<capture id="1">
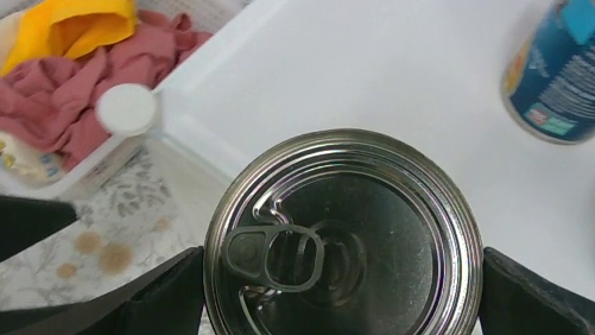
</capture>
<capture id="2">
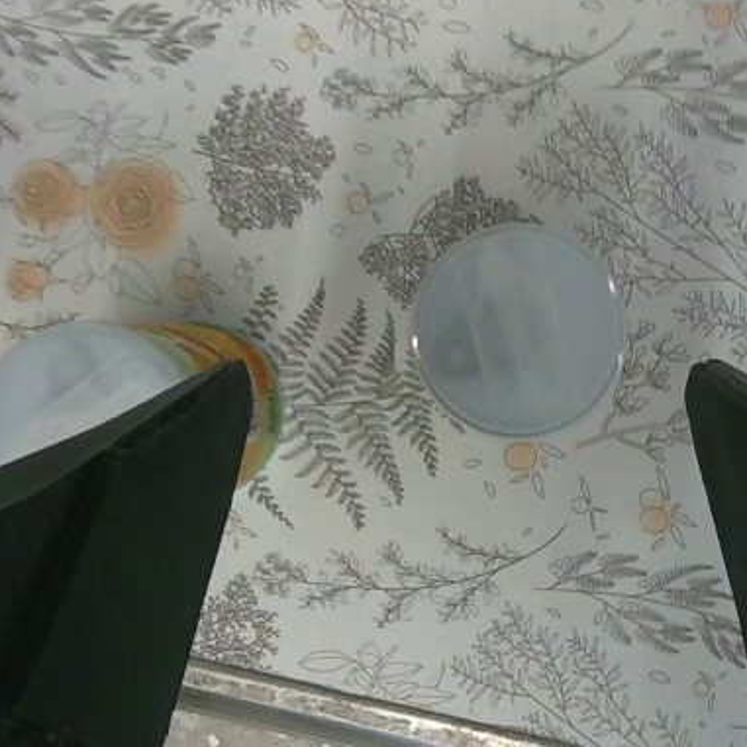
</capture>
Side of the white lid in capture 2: right.
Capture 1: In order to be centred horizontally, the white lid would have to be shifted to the right.
